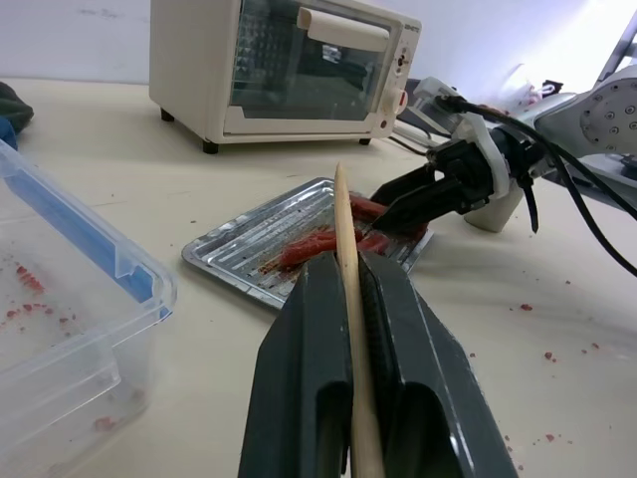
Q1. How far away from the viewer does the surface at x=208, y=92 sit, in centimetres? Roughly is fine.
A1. 44

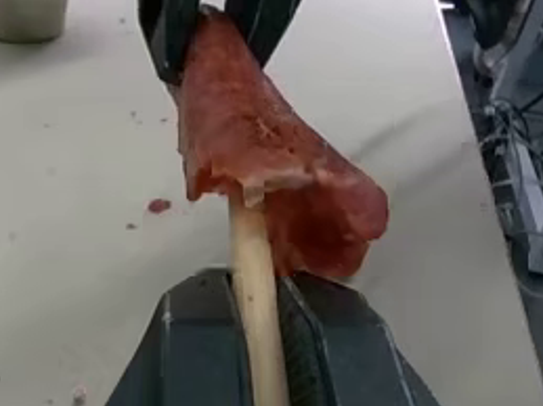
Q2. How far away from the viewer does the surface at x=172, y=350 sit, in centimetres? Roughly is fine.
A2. 7

